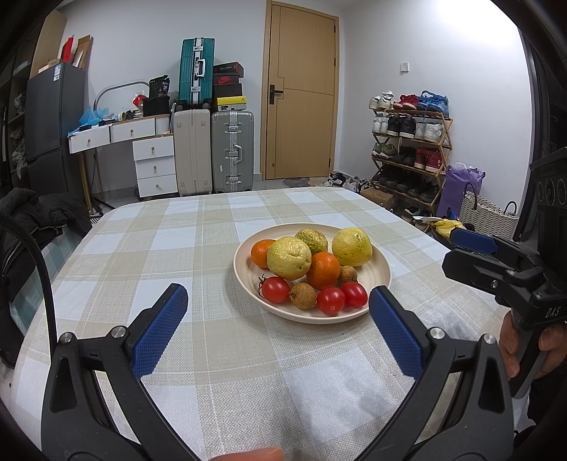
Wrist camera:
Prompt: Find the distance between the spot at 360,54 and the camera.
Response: 7 ft

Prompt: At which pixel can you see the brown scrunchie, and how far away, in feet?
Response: I'd need a view that shows the brown scrunchie, and this one doesn't.

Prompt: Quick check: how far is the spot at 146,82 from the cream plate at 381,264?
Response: 9 ft

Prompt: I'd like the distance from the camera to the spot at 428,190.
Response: 5 ft

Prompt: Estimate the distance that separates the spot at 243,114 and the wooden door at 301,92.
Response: 4 ft

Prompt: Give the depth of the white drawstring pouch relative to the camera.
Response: No white drawstring pouch in view, so I can't say.

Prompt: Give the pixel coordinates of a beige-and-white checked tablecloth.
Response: 177,248

